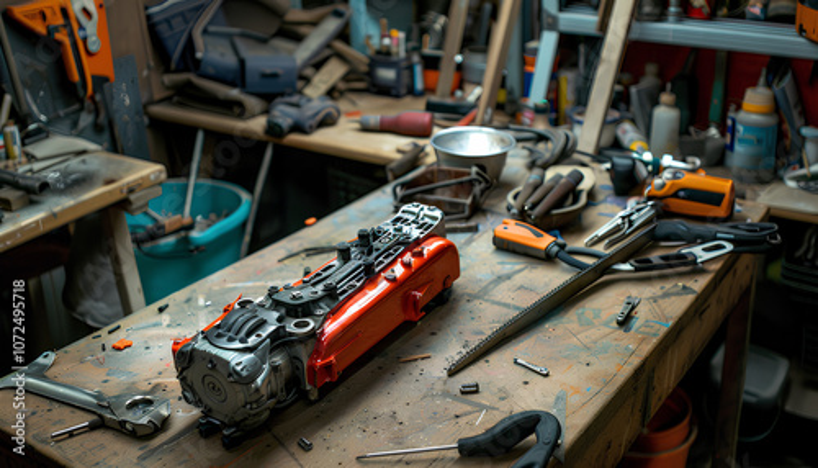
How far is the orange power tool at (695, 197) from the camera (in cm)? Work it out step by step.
Edges: (645, 188), (734, 199)
Physical size parallel to the image plane ≈ 23.2 cm
Size in the image = √((734 - 645)² + (199 - 188)²) = 90 px
Focal length ≈ 710 px
Distance = focal length · physical size / size in the image = 710 · 23.2 / 90 = 183.0 cm
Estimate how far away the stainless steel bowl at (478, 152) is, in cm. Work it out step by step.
Edges: (431, 137), (506, 160)
Physical size parallel to the image plane ≈ 23.7 cm
Size in the image = √((506 - 431)² + (160 - 137)²) = 78 px
Distance = focal length · physical size / size in the image = 710 · 23.7 / 78 = 215.7 cm
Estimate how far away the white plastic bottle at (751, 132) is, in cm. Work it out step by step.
Edges: (764, 68), (756, 183)
Physical size parallel to the image plane ≈ 37.0 cm
Size in the image = √((764 - 756)² + (183 - 68)²) = 115 px
Distance = focal length · physical size / size in the image = 710 · 37.0 / 115 = 228.4 cm
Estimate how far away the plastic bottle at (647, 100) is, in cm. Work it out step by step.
Edges: (656, 63), (640, 131)
Physical size parallel to the image plane ≈ 25.8 cm
Size in the image = √((656 - 640)² + (131 - 63)²) = 70 px
Distance = focal length · physical size / size in the image = 710 · 25.8 / 70 = 261.7 cm
